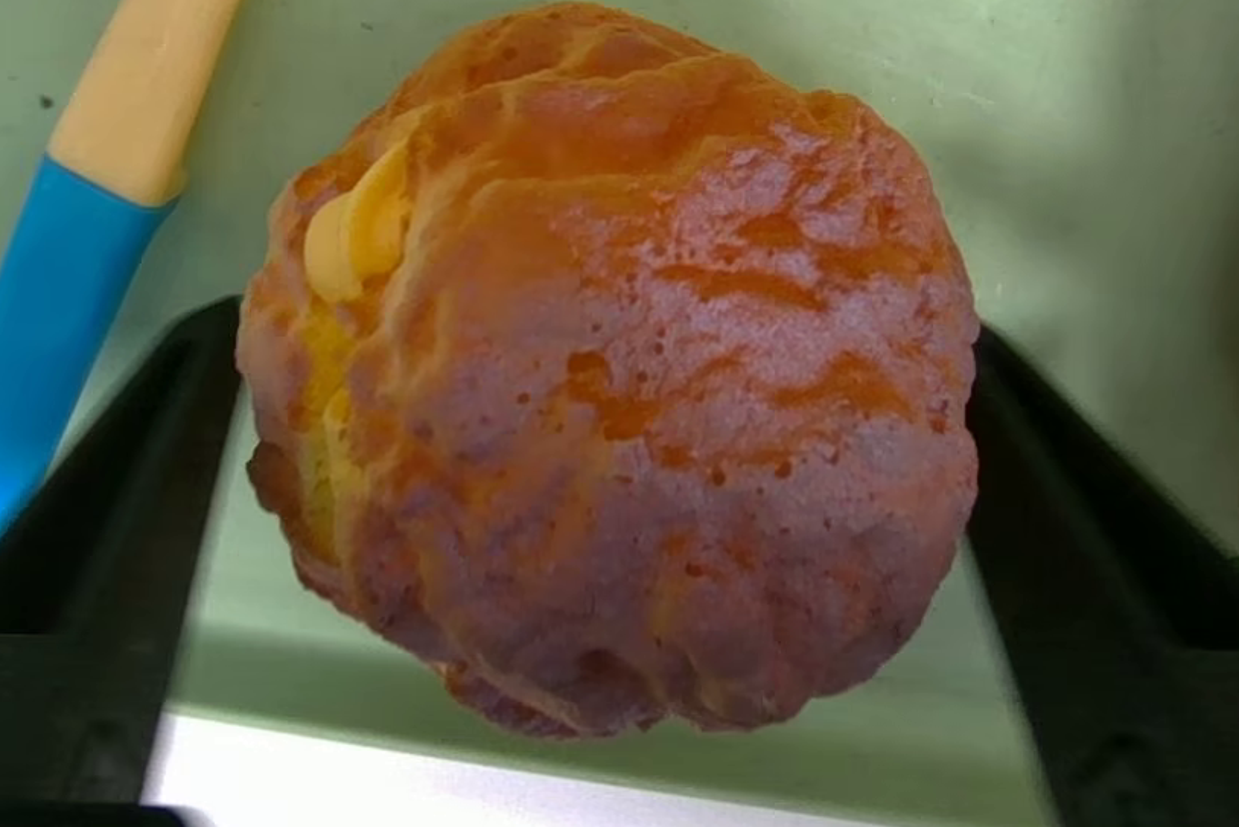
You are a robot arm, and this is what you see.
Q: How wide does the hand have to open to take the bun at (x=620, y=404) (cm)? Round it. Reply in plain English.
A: From the image, the width of the bun at (x=620, y=404) is estimated at 6 centimeters.
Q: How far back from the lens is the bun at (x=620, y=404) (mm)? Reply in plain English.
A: Seen from the camera, the bun at (x=620, y=404) lies at a depth of 66 millimeters.
